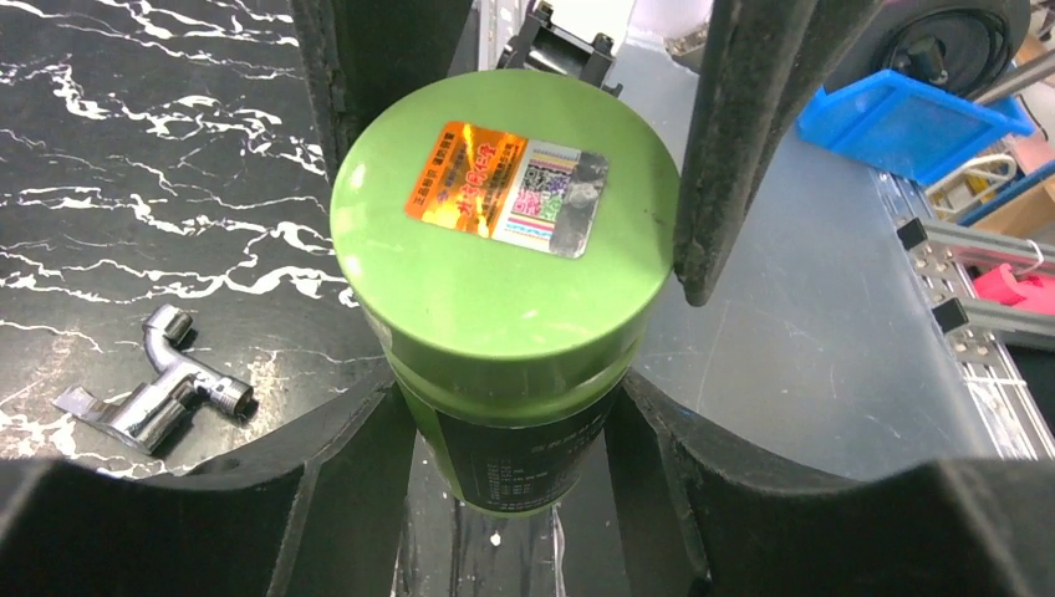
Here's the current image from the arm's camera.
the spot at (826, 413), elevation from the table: 0.0 cm
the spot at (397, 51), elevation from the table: 29.9 cm
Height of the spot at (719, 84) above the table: 32.6 cm
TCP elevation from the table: 22.1 cm
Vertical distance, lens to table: 35.4 cm
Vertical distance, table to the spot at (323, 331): 0.0 cm
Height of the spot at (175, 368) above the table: 2.1 cm
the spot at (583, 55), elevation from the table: 14.8 cm
